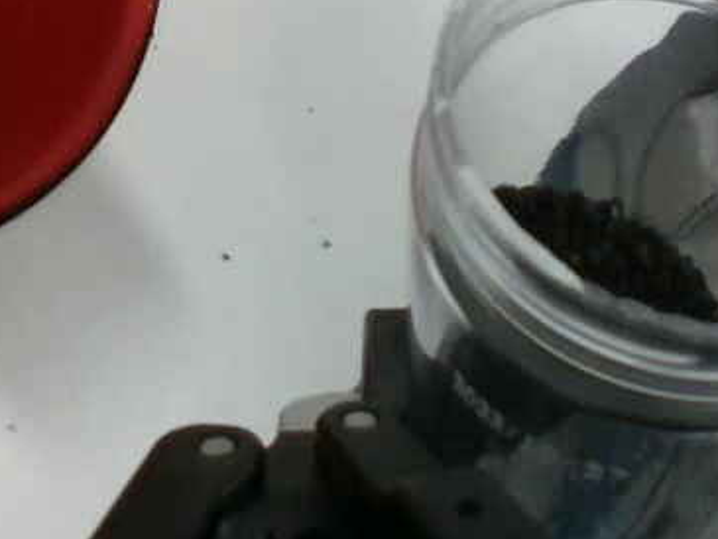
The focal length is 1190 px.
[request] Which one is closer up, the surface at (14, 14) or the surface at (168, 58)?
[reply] the surface at (14, 14)
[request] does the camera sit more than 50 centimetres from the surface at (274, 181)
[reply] no
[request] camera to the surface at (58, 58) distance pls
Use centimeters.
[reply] 28.3 centimetres
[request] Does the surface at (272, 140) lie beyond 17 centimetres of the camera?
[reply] yes
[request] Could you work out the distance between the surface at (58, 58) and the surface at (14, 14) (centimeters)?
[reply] 1.8 centimetres
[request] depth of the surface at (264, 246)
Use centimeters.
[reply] 39.3 centimetres
